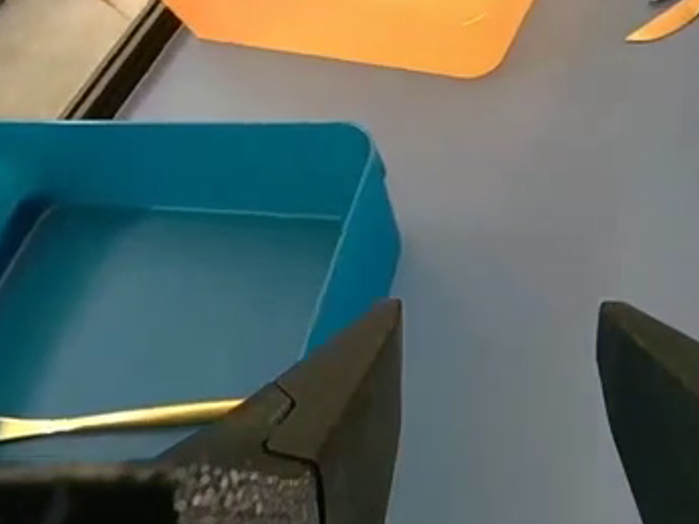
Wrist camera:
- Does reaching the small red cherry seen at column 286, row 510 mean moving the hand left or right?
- Not in this picture
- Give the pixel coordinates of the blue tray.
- column 367, row 228
